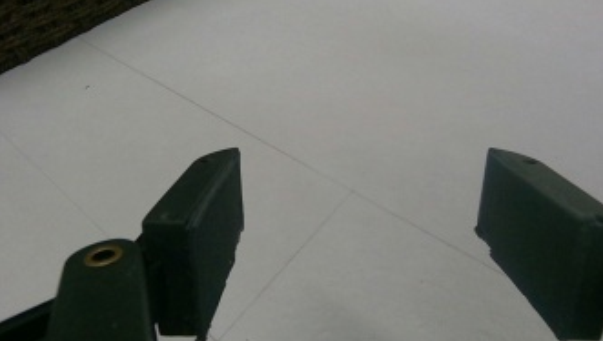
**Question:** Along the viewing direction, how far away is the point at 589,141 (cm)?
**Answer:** 20.0 centimetres.

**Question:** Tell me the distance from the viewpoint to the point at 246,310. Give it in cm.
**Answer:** 16.8 centimetres.

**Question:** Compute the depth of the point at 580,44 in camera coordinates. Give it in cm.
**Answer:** 25.3 centimetres.

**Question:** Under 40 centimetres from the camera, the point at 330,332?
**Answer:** Yep.

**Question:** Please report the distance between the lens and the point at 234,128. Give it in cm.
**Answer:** 24.2 centimetres.

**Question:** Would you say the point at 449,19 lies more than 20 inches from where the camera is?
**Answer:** Nope.

